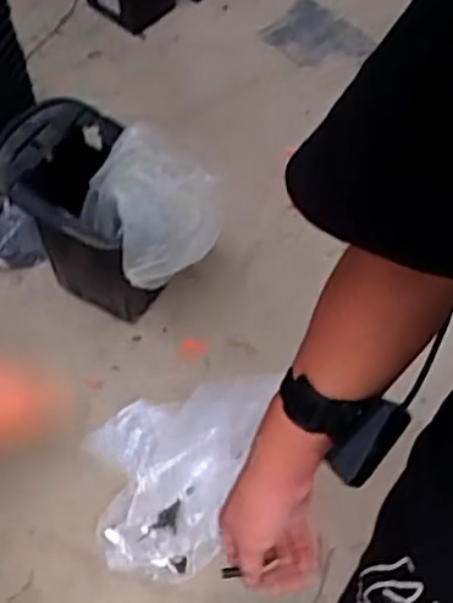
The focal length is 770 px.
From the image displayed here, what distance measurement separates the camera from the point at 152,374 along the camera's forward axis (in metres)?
1.588

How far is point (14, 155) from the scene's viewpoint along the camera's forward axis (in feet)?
4.793

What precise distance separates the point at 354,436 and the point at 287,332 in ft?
3.965

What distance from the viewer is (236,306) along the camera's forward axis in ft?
5.739

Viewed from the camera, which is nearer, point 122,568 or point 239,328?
point 122,568

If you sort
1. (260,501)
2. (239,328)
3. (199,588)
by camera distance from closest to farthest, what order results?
(260,501)
(199,588)
(239,328)

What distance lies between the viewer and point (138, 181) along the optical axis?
1.411m

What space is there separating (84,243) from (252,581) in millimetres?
859

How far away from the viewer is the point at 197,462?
4.681 feet

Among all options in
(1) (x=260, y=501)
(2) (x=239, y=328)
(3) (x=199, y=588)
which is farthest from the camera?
(2) (x=239, y=328)

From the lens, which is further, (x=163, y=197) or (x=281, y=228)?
(x=281, y=228)

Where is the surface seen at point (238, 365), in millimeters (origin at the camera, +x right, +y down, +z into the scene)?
(27, 139, 1639)

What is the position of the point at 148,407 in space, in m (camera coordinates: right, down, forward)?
(-0.155, 0.212, 1.528)

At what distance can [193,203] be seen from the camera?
1453 mm

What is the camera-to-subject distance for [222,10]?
7.491 feet

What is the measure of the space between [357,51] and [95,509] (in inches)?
60.74

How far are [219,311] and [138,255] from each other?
36.9 centimetres

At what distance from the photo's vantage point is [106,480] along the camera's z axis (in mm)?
1418

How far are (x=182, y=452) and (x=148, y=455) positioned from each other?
0.210 feet

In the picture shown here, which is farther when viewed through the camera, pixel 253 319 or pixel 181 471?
pixel 253 319

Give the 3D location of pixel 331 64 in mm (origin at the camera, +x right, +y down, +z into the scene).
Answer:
(298, -661, 2221)

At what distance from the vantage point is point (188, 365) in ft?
5.192

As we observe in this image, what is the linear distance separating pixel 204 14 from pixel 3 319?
1091mm
